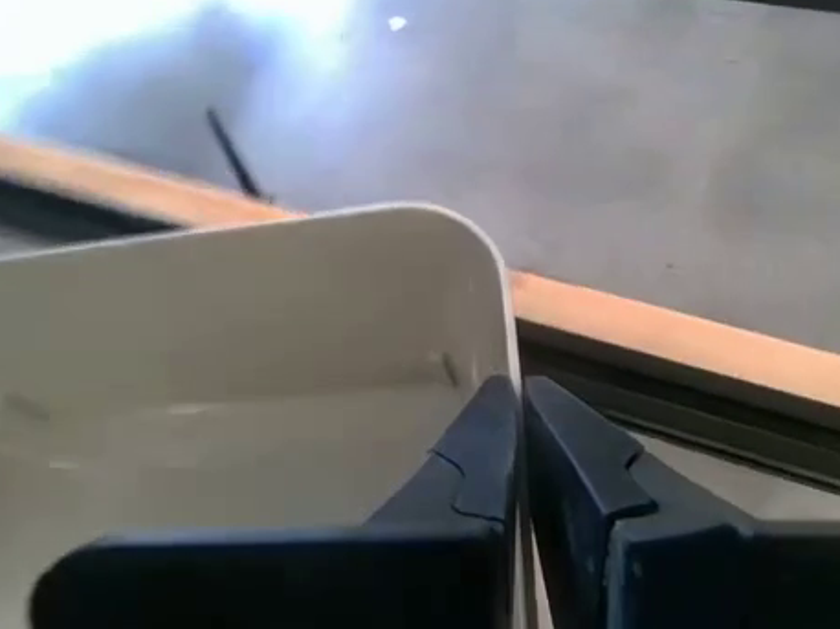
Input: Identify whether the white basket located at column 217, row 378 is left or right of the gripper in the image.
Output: left
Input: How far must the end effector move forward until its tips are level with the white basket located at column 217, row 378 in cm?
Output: 7 cm
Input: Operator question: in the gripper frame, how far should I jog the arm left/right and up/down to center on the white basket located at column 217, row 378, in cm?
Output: 9 cm to the left; 3 cm down
